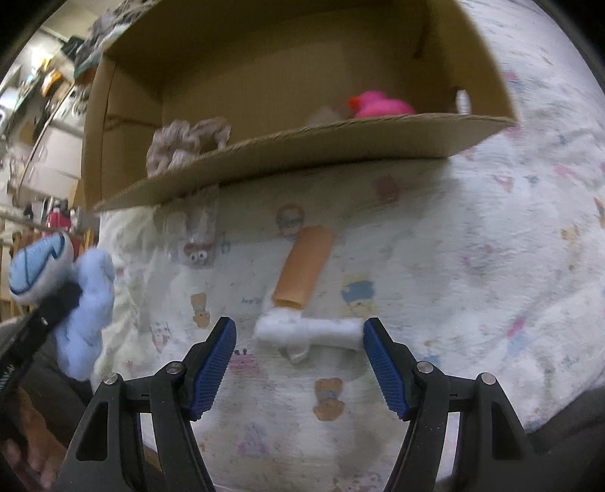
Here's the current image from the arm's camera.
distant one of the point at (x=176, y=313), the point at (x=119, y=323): the point at (x=119, y=323)
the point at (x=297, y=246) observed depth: 141 millimeters
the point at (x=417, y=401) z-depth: 60 millimeters
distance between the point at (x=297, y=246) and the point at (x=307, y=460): 133 millimeters
